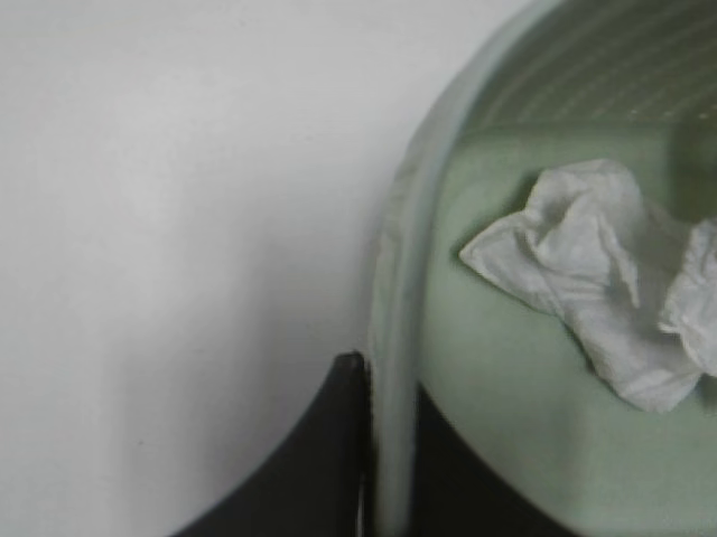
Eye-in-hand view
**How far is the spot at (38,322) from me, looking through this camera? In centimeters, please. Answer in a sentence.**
In camera coordinates, the spot at (38,322) has a depth of 20 cm.

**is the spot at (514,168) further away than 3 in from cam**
yes

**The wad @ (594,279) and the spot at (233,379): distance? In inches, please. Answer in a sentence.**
The vector from the wad @ (594,279) to the spot at (233,379) has a length of 5 in.

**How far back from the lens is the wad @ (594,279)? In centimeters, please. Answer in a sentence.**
The depth of the wad @ (594,279) is 20 cm.

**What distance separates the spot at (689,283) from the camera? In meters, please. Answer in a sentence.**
The range from the camera to the spot at (689,283) is 0.19 m.

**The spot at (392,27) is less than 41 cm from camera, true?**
yes

